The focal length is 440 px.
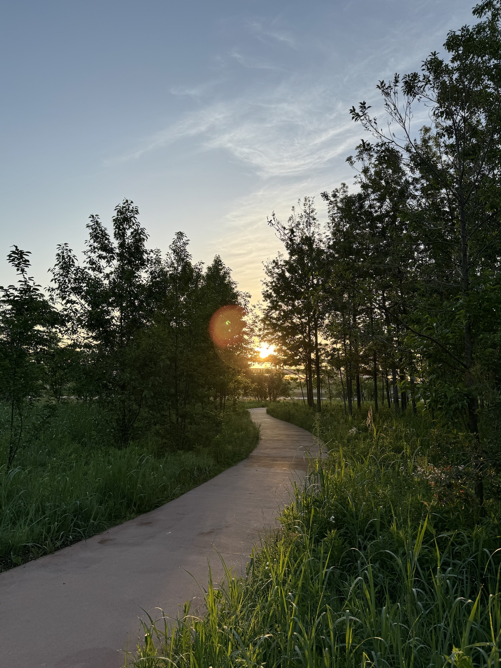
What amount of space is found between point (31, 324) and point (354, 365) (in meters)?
11.1

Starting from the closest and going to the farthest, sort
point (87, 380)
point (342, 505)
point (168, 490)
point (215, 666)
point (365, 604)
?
point (215, 666) < point (365, 604) < point (342, 505) < point (168, 490) < point (87, 380)

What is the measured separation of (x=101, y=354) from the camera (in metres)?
8.59

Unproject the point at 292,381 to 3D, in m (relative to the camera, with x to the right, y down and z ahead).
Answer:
(3.25, 3.67, 34.16)

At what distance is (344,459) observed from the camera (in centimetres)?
652

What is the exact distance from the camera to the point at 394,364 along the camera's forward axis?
11851mm

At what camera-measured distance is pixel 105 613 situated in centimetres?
326

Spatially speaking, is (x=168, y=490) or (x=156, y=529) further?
(x=168, y=490)

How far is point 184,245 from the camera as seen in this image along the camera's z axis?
1156cm

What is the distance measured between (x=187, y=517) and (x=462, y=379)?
3.65 meters

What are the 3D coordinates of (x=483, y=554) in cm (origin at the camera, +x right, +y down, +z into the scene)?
(189, 179, 359)

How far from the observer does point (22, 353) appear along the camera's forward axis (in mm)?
6686

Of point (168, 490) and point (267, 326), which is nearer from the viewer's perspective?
point (168, 490)

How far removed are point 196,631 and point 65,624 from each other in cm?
114

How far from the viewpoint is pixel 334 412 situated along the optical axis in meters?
17.6

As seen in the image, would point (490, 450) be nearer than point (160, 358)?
Yes

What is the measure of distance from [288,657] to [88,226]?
28.5 feet

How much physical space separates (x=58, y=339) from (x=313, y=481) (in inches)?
203

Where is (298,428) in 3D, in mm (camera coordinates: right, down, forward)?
(1885, 3738, 17542)

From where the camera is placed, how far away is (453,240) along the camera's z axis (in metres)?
5.72

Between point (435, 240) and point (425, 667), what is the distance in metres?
4.31

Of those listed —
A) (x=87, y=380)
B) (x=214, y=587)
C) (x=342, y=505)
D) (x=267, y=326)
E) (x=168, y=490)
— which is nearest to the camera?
(x=214, y=587)

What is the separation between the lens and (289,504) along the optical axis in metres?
5.39
